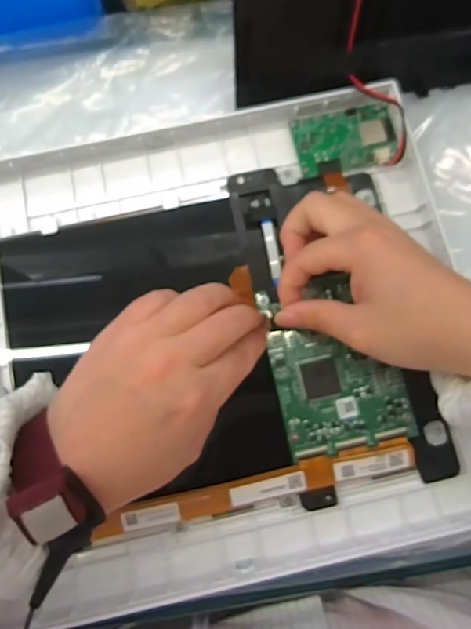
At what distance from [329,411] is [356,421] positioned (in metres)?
0.015

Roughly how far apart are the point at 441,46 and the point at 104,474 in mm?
301

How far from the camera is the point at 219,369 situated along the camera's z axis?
205 mm

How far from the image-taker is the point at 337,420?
249 mm

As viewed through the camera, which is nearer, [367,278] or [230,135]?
[367,278]

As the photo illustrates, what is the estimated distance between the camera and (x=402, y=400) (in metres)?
0.251

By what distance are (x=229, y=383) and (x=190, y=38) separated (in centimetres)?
22.6

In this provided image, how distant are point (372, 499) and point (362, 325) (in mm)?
107

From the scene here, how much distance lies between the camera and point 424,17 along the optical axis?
0.240 metres

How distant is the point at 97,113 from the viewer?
0.273 m

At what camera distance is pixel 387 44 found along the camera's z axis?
0.248 m

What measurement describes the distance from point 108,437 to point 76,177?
0.537 feet

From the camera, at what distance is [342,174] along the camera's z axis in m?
0.268

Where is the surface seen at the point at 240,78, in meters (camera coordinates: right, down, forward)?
(0.003, -0.140, 0.248)

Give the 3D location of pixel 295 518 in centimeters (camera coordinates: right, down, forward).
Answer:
(3.2, 10.9, 25.2)

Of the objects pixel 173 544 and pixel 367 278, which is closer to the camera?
pixel 367 278

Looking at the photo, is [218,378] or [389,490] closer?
[218,378]

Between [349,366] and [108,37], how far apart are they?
25.6cm

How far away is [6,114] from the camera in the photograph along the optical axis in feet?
0.882

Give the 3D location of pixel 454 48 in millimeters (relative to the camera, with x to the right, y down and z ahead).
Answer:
(136, -166, 262)

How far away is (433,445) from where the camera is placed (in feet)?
0.836
